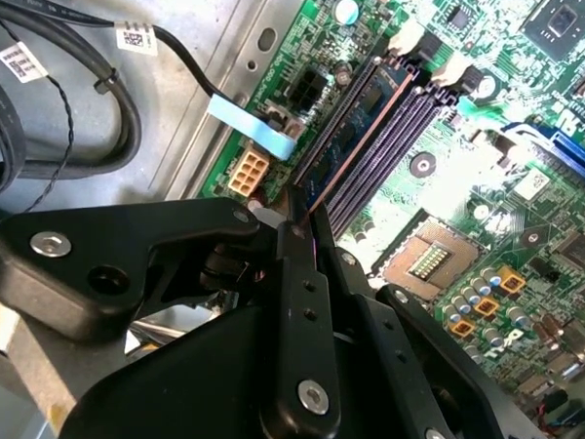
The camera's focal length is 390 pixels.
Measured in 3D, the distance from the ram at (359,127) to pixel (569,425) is 7.6 inches.
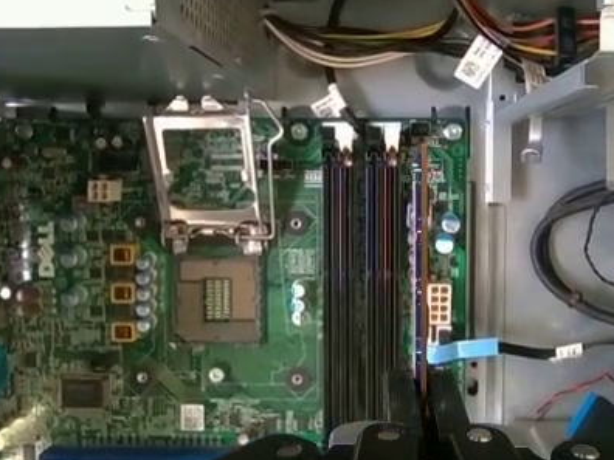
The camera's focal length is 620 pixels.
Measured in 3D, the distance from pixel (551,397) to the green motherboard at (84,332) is 9.1 inches.
